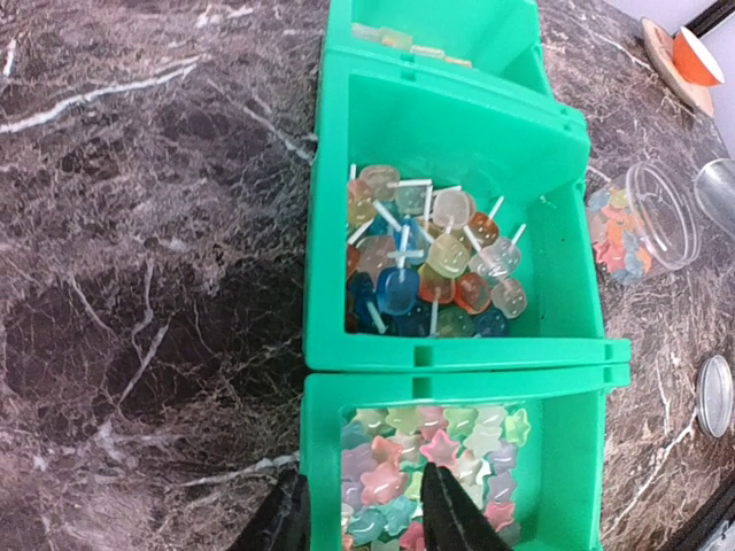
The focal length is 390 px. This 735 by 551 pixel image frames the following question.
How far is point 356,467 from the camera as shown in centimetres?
16.8

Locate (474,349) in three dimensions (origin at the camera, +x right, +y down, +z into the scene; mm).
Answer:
(38, 24, 123)

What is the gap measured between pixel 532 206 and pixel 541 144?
0.065 metres

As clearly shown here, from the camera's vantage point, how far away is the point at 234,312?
0.183 meters

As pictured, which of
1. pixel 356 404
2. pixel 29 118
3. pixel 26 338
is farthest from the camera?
pixel 29 118

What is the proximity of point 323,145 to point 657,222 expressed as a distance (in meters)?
0.255

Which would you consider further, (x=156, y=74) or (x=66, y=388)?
(x=156, y=74)

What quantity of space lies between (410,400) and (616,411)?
0.219 m

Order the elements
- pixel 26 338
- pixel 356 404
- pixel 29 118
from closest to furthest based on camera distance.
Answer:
1. pixel 356 404
2. pixel 26 338
3. pixel 29 118

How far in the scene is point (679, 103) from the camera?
42.6 cm

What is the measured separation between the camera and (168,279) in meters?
0.177

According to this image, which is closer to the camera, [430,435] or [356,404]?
[356,404]

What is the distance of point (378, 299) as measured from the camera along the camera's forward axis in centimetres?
18.3

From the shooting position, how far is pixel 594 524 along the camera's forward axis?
0.159m

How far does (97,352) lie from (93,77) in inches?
6.74

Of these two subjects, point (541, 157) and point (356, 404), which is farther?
point (541, 157)

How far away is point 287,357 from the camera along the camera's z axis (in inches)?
7.26

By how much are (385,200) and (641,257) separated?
190 mm

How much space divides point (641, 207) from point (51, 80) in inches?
16.36

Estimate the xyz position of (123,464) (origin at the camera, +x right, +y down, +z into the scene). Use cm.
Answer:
(-11.0, 8.8, 14.8)

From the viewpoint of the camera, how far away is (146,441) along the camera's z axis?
0.507 feet

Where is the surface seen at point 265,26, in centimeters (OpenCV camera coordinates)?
(-6.4, -17.4, 23.3)

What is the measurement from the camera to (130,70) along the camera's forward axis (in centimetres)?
19.7
